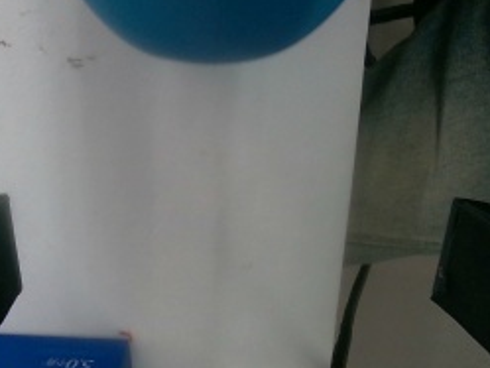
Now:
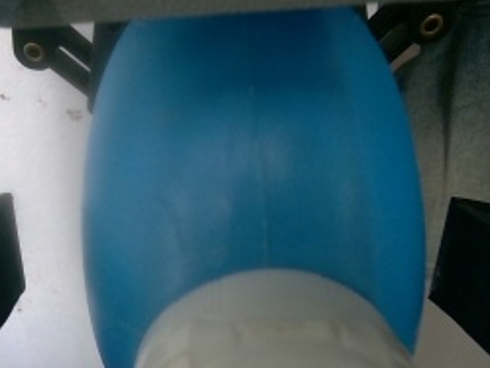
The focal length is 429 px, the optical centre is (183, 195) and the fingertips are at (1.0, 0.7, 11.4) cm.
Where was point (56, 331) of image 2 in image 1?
[48, 288]
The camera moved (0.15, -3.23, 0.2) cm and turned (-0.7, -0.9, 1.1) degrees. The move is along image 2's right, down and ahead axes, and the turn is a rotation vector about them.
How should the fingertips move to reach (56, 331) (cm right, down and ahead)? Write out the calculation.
In image 1: (48, 288)
Lens distortion: small
Without the rotation = (48, 288) rotated by (0.7, 0.9, -1.1) degrees = (57, 285)
Parallax in y = 285 - 331 = -46 px
Pixels from centre = 285 - 195 = 90 px
Depth = (focal length * move down - pixels from centre * move ahead) / parallax = (429 * (-3.23) - 90 * 0.2) / (-46) = (-1385.67 - 18) / (-46) = -1403.67 / (-46) = 30.5 cm
Right of the camera = (x - centre x) * depth / focal length = (56 - 183) * 30.5 / 429 = -9.0 cm
Down from the camera = (y - centre y) * depth / focal length = (331 - 195) * 30.5 / 429 = 9.7 cm
Offset = (right, down, depth) - fingertips = (-9.0, 9.7, 30.5) - (1.0, 0.7, 11.4) = (-10.0, 9.0, 19.1) cm
Between the fingers? no
